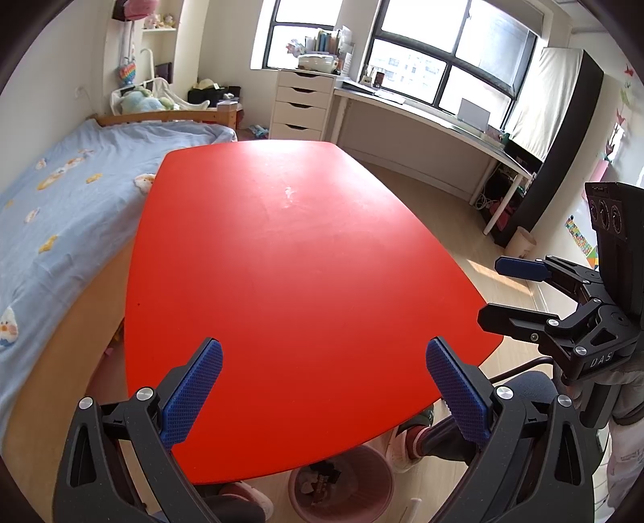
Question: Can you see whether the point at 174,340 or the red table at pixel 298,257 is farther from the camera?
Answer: red table at pixel 298,257

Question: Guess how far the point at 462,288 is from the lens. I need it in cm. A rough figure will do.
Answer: 37

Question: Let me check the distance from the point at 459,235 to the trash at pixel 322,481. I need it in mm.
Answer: 1553

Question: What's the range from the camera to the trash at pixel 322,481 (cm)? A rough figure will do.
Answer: 46

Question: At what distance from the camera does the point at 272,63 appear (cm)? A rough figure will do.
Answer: 159

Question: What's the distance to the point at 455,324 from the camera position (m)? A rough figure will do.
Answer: 0.32

